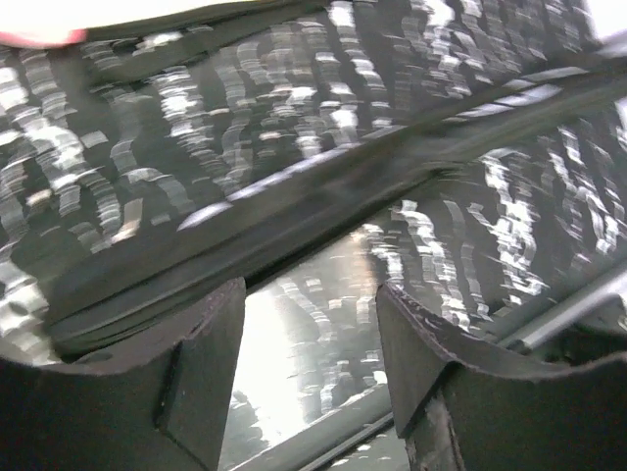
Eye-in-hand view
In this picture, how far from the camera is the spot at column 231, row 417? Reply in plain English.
It's 0.316 m away.
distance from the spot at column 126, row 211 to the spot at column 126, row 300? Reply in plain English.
Approximately 0.070 m.
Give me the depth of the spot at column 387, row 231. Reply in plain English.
I'd say 0.382 m.
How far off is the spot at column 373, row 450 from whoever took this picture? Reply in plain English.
Approximately 0.356 m.
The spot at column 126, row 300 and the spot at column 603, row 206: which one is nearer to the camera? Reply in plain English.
That would be the spot at column 126, row 300.
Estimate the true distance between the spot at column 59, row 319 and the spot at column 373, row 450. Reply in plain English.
0.292 m
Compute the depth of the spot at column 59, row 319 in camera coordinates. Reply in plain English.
Maybe 0.279 m.
